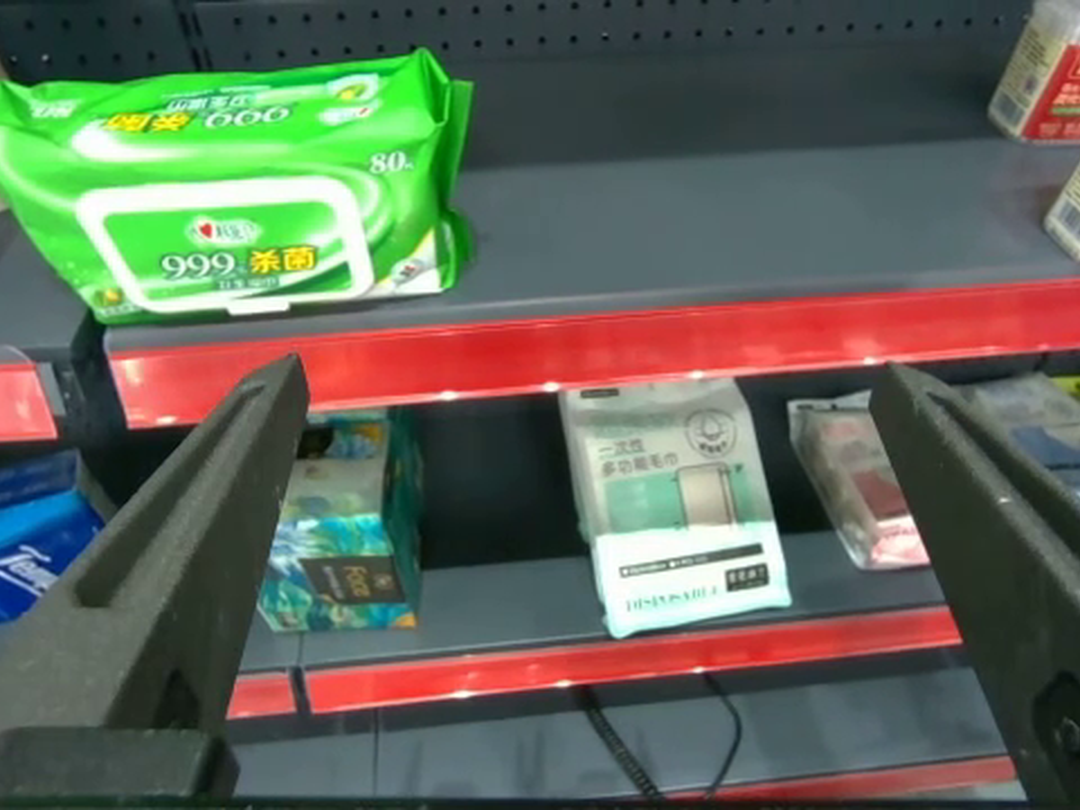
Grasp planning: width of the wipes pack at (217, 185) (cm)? 11.0 centimeters.
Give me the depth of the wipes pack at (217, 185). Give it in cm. 30.6 centimeters.
